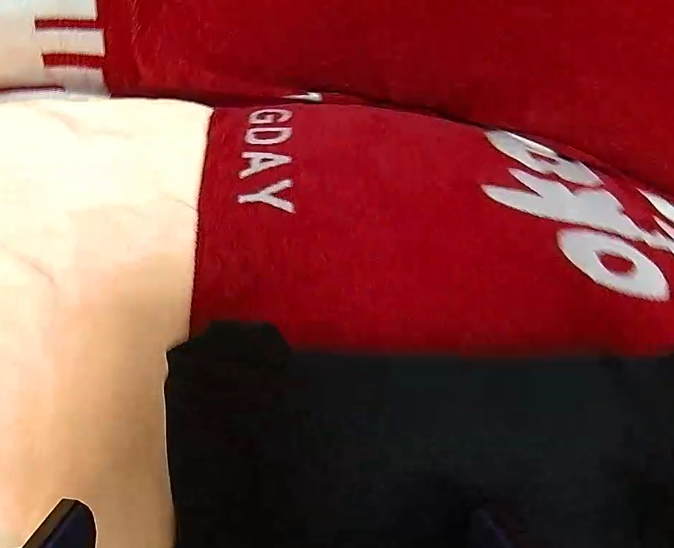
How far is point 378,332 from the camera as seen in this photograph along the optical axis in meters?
0.217

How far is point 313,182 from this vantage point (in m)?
0.290

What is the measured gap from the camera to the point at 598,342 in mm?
243

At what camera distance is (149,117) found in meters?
0.309

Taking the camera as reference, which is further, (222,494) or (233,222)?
(233,222)

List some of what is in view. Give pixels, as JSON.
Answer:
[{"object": "black pants", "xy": [456, 460]}]

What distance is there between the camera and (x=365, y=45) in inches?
12.71

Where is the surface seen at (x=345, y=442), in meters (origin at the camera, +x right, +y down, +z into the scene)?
(0.003, 0.047, 0.119)

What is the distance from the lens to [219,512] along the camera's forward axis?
0.105 m

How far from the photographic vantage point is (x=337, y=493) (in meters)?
0.111

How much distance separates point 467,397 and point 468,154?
0.882 feet

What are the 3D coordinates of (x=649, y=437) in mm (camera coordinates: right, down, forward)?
(123, 53, 133)

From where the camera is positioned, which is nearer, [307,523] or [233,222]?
[307,523]

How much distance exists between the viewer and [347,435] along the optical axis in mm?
120

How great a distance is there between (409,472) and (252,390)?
51 mm

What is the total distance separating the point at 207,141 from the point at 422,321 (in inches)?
7.83

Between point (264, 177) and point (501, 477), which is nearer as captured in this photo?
point (501, 477)

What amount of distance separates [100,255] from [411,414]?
7.37 inches
